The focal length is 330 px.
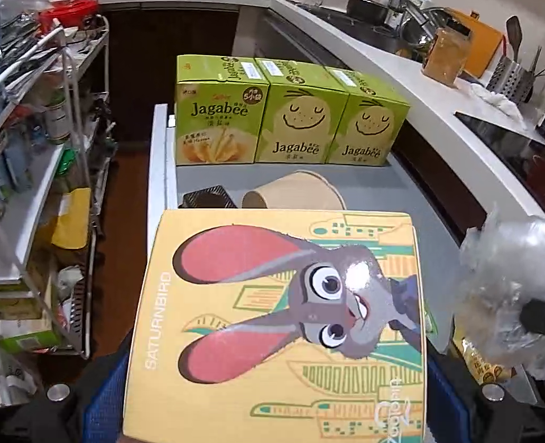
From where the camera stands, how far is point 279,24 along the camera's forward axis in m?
0.929

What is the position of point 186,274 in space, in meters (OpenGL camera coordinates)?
(-0.025, -0.015, -0.091)

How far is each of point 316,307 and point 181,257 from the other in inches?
1.68

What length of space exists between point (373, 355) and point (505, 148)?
45.7 centimetres

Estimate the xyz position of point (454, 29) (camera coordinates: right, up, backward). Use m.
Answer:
(0.359, 0.389, -0.489)

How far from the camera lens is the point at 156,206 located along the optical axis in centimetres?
30.6

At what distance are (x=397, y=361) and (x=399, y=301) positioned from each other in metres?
0.017

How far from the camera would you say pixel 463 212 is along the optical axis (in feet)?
1.200

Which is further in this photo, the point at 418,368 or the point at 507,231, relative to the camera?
the point at 507,231

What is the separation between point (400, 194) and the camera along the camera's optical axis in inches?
17.14

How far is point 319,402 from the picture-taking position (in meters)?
0.070

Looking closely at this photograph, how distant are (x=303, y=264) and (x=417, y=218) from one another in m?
0.367

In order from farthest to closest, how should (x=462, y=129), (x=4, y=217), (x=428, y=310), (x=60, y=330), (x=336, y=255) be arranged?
1. (x=60, y=330)
2. (x=4, y=217)
3. (x=462, y=129)
4. (x=428, y=310)
5. (x=336, y=255)

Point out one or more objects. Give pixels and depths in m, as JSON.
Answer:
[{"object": "flat glossy cardboard box", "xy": [277, 336], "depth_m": 0.079}]

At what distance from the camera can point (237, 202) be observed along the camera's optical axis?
359 mm

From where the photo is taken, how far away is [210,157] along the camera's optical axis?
0.388m

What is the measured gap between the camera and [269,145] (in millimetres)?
398

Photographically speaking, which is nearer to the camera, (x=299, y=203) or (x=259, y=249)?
(x=259, y=249)
